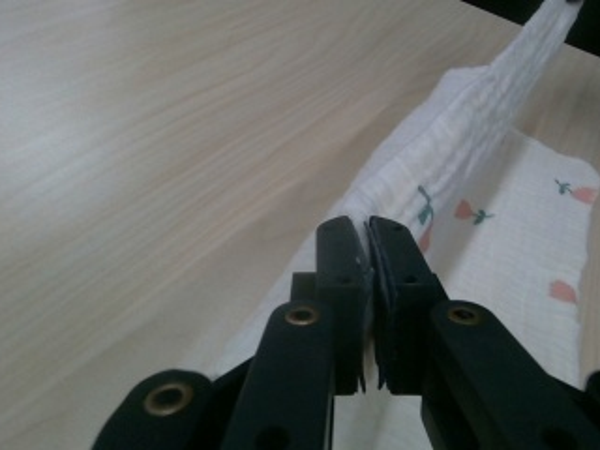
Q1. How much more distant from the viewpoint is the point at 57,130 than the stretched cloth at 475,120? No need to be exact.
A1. By about 6 cm.

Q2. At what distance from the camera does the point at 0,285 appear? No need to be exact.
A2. 19 cm.

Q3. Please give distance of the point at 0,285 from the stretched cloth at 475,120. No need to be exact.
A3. It's about 24 cm.

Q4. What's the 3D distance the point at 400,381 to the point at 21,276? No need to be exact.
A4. Best guess: 19 cm.

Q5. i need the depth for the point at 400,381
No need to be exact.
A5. That's 8 cm.

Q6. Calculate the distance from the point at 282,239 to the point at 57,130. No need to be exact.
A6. I get 16 cm.

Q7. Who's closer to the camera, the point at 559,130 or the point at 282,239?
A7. The point at 282,239 is closer to the camera.

